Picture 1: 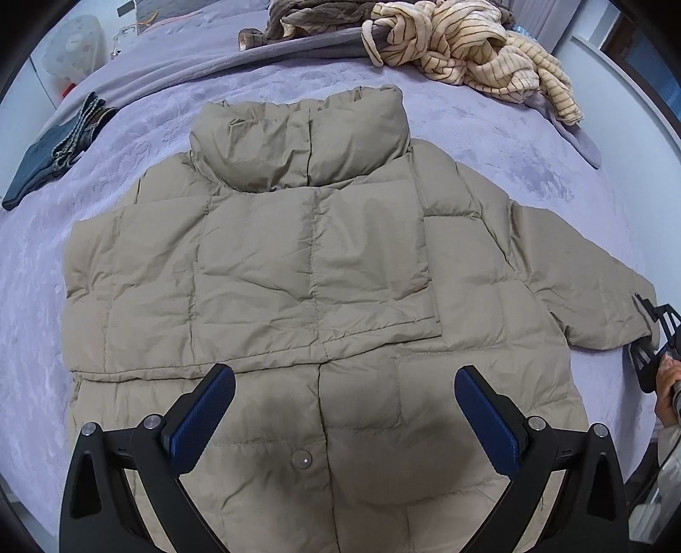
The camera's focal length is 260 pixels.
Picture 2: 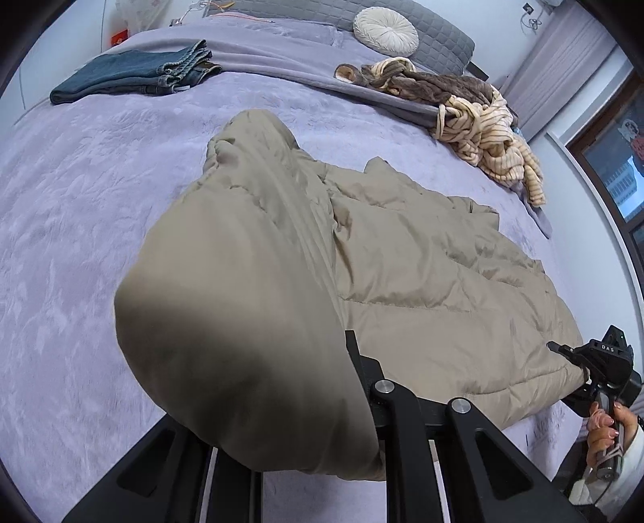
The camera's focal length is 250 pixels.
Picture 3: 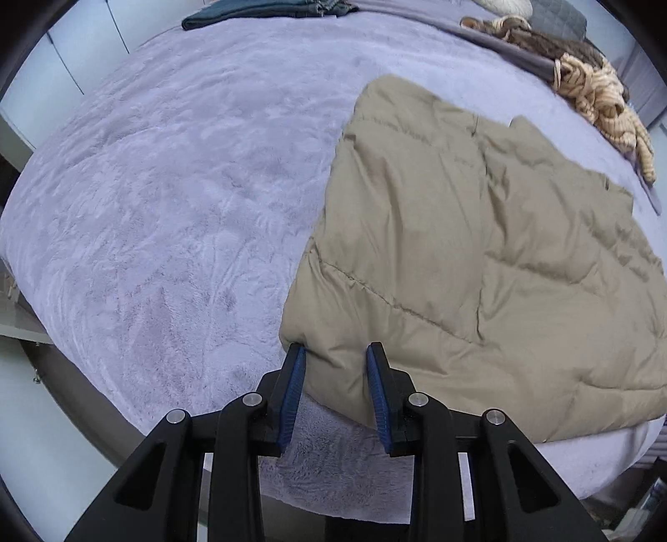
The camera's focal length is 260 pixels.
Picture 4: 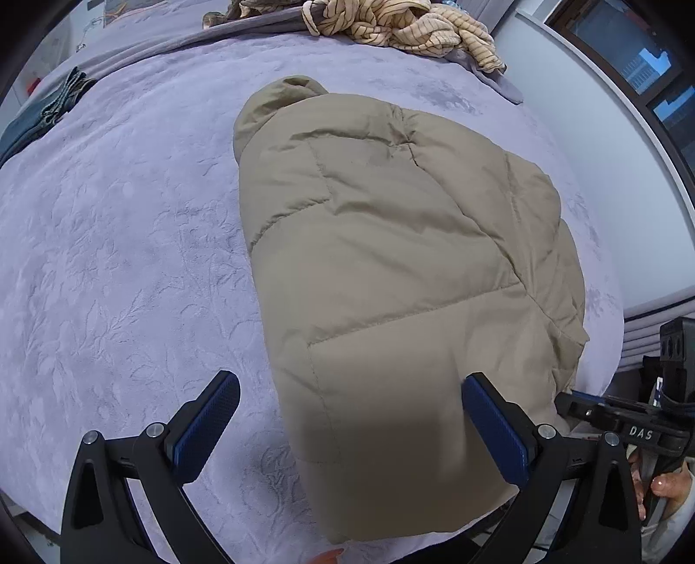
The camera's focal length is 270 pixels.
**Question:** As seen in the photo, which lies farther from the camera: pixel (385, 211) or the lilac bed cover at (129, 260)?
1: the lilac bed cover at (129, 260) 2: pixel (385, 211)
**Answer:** 1

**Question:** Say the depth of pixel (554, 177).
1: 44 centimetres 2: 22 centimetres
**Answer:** 1

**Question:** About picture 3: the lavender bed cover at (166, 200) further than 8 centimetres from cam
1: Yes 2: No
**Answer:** 1

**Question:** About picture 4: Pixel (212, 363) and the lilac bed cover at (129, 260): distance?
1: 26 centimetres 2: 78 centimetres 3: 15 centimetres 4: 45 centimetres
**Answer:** 3

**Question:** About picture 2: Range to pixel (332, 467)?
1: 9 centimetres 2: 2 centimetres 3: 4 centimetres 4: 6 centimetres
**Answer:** 4

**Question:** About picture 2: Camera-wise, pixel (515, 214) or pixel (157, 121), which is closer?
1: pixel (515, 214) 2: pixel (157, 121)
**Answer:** 2

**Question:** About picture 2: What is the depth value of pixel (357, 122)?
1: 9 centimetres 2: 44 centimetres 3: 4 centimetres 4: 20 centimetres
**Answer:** 2

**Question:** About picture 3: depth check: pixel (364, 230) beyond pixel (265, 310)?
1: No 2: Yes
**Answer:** 1

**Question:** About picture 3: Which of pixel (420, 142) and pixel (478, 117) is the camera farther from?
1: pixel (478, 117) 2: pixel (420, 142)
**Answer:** 1

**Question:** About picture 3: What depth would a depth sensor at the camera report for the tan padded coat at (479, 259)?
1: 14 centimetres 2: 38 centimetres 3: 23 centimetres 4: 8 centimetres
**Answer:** 1

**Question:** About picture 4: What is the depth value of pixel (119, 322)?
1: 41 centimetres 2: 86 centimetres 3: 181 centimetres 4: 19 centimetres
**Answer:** 4

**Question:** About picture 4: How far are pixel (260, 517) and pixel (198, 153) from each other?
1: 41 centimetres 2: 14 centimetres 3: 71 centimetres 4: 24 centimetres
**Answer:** 1

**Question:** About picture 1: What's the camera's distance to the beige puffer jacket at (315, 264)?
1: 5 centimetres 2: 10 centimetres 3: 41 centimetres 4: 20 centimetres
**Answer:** 4

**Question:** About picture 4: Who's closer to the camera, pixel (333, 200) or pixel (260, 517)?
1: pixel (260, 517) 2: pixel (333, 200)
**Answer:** 2

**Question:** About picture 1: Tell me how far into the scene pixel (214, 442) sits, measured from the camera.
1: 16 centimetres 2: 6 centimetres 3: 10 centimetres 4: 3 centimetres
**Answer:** 1

